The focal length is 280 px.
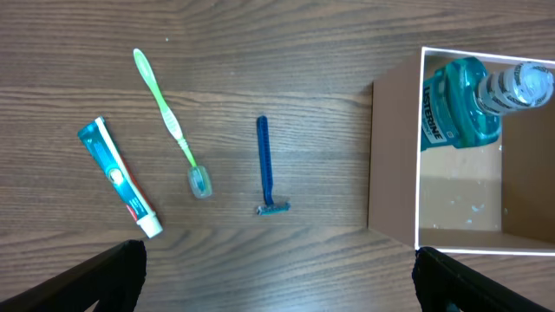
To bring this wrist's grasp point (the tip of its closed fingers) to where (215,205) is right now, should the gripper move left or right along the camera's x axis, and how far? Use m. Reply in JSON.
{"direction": "left", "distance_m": 0.073}

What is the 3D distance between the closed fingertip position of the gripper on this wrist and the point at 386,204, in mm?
236

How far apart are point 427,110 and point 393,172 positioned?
0.069 metres

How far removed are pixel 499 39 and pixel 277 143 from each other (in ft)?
1.115

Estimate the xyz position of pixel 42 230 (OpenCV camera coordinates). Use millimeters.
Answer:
(-259, 80, 306)

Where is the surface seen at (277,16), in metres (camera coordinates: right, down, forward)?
(-0.001, -0.175, 0.349)

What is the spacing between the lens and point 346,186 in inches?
13.62

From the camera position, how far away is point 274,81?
1.127ft

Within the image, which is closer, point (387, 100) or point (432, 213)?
point (387, 100)

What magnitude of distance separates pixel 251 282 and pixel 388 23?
366 mm

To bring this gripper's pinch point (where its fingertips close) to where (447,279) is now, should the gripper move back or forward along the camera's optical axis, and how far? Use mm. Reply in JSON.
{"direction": "back", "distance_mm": 19}

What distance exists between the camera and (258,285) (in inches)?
12.91

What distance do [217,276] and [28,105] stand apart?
0.939ft

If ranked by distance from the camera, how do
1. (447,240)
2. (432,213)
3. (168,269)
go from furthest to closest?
(432,213)
(168,269)
(447,240)

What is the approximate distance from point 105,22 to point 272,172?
0.865 ft

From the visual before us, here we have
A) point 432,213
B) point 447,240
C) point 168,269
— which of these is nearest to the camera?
point 447,240

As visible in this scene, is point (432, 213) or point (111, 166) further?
point (432, 213)

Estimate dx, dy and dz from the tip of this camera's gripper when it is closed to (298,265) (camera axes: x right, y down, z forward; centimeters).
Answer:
(2.5, 9.6, 23.9)

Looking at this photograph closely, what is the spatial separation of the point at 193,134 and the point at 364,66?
0.751ft

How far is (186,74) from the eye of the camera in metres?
0.332

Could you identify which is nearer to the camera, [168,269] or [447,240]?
[447,240]

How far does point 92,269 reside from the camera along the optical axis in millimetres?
70

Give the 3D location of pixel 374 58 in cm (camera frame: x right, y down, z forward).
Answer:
(12.2, -12.6, 36.0)

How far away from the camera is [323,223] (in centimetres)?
34.0

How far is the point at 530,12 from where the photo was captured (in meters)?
0.388

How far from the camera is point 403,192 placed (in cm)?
26.8

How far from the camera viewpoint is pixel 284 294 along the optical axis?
0.330 metres
